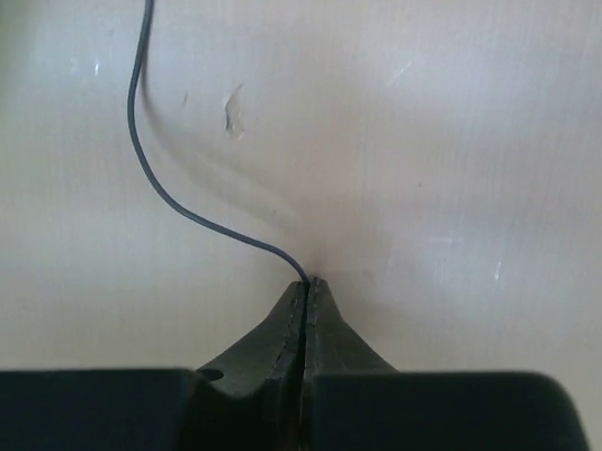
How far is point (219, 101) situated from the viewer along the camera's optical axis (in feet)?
0.45

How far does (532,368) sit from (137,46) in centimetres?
17.3

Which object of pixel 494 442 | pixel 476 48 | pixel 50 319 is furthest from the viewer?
pixel 50 319

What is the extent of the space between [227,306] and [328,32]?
0.10 meters

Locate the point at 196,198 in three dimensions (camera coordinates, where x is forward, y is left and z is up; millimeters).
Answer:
(146, 34, 9)

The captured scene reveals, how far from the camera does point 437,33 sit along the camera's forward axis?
0.13 m

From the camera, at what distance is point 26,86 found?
0.14 meters

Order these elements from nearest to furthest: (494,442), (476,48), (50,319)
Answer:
1. (494,442)
2. (476,48)
3. (50,319)

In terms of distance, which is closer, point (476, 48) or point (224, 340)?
point (476, 48)

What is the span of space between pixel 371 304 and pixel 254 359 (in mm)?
79

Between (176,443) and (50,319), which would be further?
(50,319)

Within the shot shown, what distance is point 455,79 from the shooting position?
132mm

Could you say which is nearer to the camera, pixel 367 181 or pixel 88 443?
pixel 88 443

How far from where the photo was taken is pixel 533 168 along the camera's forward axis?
139 mm

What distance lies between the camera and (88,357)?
0.16 meters

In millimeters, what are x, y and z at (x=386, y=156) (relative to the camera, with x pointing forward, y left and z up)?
(140, -27, 22)

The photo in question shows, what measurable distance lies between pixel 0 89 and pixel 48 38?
0.02 meters

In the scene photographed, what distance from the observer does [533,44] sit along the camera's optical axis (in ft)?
0.42

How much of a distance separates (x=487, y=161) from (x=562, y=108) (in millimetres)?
27

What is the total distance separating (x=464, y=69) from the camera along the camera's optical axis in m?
0.13

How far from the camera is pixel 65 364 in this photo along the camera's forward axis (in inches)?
6.51

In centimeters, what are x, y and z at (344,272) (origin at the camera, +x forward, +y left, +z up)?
(15.2, -1.5, -1.6)
